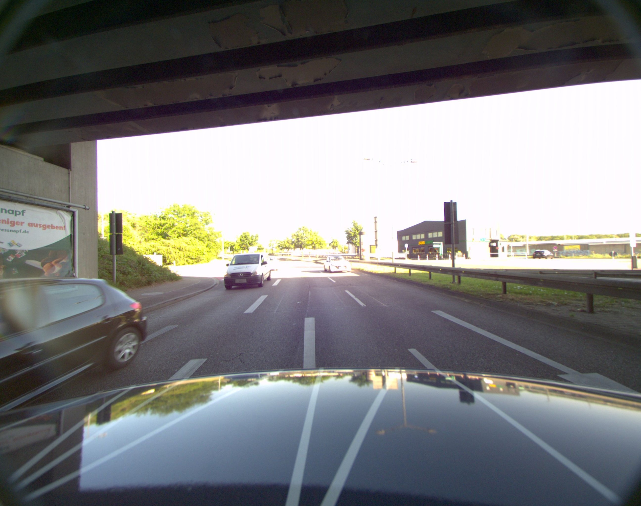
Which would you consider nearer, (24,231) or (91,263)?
(24,231)

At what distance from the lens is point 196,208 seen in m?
57.4

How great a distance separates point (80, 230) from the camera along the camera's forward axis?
7.89 metres

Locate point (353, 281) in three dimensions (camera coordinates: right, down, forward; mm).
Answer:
(1878, 1534, 13245)

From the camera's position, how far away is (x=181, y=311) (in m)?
7.52

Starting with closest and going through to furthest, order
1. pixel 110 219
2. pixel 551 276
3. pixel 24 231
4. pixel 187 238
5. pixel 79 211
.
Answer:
pixel 24 231 < pixel 79 211 < pixel 110 219 < pixel 551 276 < pixel 187 238

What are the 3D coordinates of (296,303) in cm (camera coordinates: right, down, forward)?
(-89, 169, 794)

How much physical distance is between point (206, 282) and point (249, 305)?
9496mm

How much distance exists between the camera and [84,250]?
8009 millimetres

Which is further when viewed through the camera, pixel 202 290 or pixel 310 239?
pixel 310 239

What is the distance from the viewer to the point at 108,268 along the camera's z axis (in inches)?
442

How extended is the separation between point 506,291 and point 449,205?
3.92 m

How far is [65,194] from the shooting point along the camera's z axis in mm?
7471

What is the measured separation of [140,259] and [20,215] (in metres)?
7.79

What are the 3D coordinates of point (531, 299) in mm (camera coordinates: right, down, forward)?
(6111, 1282, 6558)

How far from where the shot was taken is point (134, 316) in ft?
12.0

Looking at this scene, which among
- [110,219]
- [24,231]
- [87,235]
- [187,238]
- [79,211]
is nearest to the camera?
[24,231]

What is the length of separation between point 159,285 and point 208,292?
2.97 m

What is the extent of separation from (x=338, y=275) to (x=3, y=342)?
15.8m

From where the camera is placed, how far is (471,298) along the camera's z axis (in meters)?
6.93

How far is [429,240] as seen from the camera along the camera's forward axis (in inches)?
1907

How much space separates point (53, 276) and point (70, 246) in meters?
1.05

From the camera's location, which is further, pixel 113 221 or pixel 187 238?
pixel 187 238
